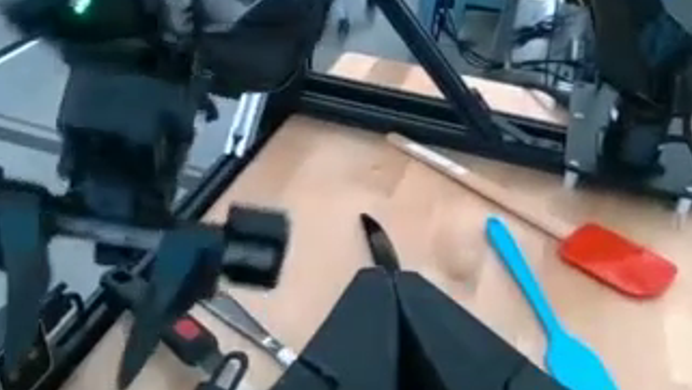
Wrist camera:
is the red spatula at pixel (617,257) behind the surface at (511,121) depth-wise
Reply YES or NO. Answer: NO
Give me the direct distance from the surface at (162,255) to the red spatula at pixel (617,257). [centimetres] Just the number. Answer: 39.9
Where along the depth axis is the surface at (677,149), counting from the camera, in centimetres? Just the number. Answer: 69.6
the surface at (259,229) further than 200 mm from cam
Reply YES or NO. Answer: YES
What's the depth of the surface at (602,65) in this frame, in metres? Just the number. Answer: 0.632
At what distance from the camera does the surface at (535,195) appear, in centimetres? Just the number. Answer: 66.8
